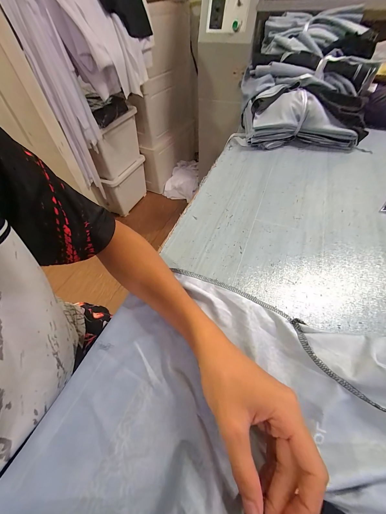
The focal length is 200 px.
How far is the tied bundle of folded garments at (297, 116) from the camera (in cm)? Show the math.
Opposite edges: (241, 115), (362, 116)
True span ≈ 35.1 cm
Apparent span = √((362 − 241)² + (116 − 115)²) = 121 px
Depth = focal length × true span ÷ apparent span = 200 × 35.1 ÷ 121 = 58.0 cm
